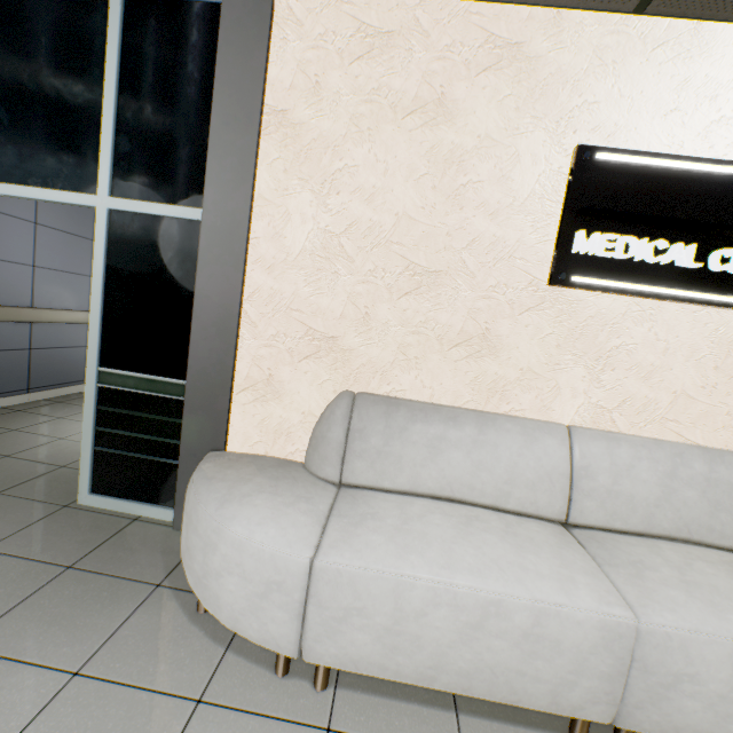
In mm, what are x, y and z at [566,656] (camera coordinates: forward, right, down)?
(1342, 732, 1063)

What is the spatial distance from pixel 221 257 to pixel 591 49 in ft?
7.65

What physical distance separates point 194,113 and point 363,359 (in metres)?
1.82

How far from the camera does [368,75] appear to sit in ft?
6.77

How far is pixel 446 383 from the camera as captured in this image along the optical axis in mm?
2195

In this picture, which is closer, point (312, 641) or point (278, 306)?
point (312, 641)

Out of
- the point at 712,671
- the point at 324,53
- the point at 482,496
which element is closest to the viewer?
the point at 712,671

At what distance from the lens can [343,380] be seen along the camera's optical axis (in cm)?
224

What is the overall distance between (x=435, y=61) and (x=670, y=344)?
6.75ft

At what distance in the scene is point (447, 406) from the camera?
82.4 inches

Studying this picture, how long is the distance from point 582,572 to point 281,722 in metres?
1.31

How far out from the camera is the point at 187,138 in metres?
2.25

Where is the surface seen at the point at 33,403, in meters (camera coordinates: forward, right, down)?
(4.40, -3.99, 0.45)

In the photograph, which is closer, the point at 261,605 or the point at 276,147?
the point at 261,605

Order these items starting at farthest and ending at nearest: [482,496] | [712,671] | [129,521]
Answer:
[129,521], [482,496], [712,671]

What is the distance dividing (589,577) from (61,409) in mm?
5355

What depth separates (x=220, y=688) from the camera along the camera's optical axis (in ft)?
4.75

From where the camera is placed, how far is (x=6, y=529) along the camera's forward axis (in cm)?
217

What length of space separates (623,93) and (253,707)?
336 cm

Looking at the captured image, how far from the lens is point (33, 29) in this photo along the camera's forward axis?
7.43 feet

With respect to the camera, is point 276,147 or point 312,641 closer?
point 312,641

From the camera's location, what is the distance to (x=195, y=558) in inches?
64.5

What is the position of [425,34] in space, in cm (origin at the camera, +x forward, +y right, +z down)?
(202, 33, -183)
